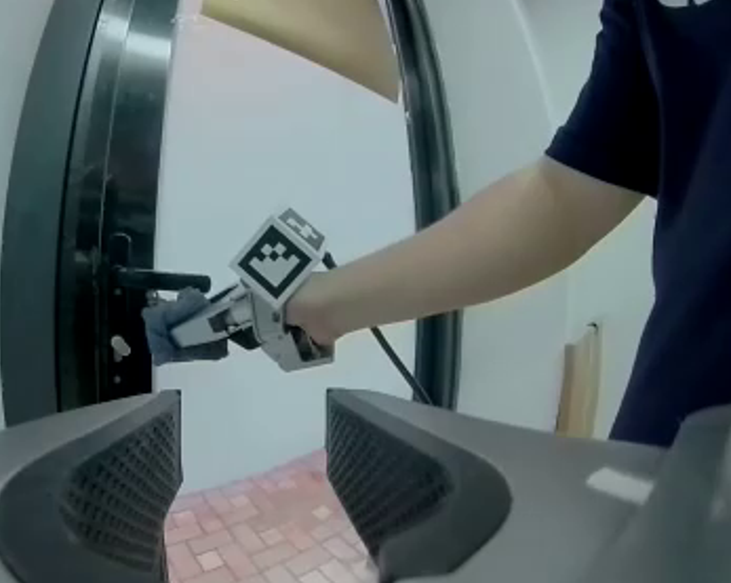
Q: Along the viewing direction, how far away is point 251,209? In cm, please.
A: By my estimate, point 251,209 is 47.7 cm from the camera.
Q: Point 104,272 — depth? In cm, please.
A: Looking through the camera, point 104,272 is about 28.8 cm away.
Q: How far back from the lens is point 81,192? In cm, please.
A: Looking through the camera, point 81,192 is about 25.1 cm away.
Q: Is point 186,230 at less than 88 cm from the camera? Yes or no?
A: yes
